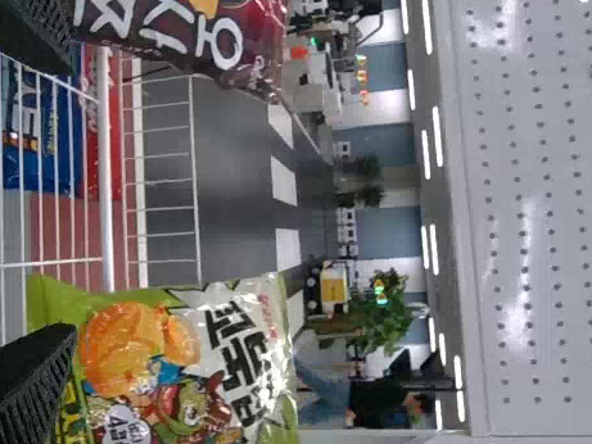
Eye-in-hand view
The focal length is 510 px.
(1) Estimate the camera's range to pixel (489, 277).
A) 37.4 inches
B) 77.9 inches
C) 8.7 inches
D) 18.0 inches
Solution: D) 18.0 inches
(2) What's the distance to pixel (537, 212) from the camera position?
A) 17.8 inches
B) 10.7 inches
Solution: A) 17.8 inches
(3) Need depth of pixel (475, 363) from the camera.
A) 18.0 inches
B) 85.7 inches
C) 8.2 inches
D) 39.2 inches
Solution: A) 18.0 inches
